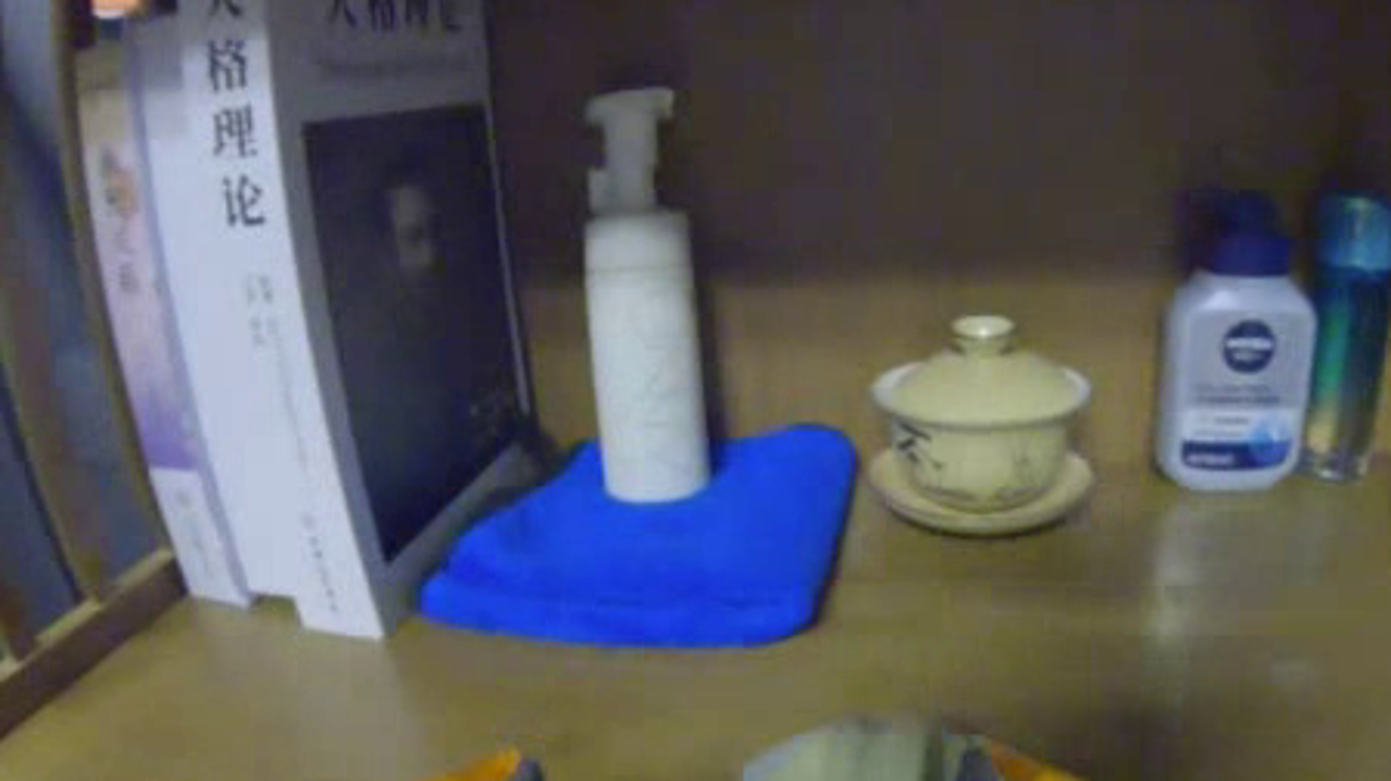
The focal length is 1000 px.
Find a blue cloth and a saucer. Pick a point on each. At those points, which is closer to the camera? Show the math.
Blue cloth: pixel (639, 574), depth ≈ 31.9 cm
Saucer: pixel (887, 466), depth ≈ 40.8 cm
Compare the depths: 31.9 < 40.8
Closer to the camera: blue cloth
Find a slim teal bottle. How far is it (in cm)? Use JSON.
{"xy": [1355, 233], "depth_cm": 36.2}
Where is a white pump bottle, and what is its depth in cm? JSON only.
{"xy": [639, 233], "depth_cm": 38.3}
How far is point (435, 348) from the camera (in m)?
0.366
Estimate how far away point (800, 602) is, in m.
0.309
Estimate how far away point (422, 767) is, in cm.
24.4
